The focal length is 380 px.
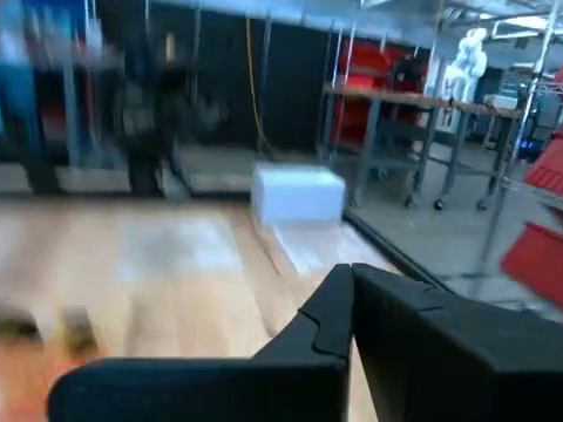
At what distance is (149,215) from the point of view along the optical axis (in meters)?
0.663

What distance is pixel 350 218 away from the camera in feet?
2.340

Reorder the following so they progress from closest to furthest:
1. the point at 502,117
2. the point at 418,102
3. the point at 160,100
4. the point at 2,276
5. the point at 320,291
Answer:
the point at 320,291 → the point at 2,276 → the point at 160,100 → the point at 418,102 → the point at 502,117

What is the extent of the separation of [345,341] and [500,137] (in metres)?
4.364

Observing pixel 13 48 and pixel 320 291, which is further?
pixel 13 48

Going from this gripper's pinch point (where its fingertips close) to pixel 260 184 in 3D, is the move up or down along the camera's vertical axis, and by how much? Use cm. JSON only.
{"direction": "up", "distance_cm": 6.6}

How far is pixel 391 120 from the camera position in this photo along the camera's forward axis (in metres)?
4.055

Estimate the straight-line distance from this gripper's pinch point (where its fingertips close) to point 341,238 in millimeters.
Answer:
544

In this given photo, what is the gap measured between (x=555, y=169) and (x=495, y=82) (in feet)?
9.801

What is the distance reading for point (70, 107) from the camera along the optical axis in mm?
2417

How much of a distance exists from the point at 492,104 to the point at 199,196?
347.0 cm

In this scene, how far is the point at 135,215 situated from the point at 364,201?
10.013ft

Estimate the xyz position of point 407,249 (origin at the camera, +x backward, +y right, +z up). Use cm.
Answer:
(-254.9, 87.1, -26.3)

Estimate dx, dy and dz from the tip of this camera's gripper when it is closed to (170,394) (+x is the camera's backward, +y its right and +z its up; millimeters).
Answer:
(72, -30, 2)

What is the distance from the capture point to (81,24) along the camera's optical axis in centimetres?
232.1

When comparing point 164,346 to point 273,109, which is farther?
point 273,109

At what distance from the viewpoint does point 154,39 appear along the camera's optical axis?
582 millimetres

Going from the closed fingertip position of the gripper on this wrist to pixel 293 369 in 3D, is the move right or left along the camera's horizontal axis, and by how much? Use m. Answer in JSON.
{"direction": "left", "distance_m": 0.019}

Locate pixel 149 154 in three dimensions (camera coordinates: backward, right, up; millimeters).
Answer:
(-698, -233, 101)

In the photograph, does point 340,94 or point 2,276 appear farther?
point 340,94

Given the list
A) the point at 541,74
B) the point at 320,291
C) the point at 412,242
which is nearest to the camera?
the point at 320,291

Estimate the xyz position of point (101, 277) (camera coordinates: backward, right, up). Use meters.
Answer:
(-0.463, -0.210, -0.078)

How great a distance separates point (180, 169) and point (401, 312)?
0.742 meters

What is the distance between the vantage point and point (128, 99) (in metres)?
0.609

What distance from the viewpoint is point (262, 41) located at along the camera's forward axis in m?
3.691

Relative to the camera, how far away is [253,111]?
12.829 ft

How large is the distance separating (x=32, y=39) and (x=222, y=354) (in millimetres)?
2571
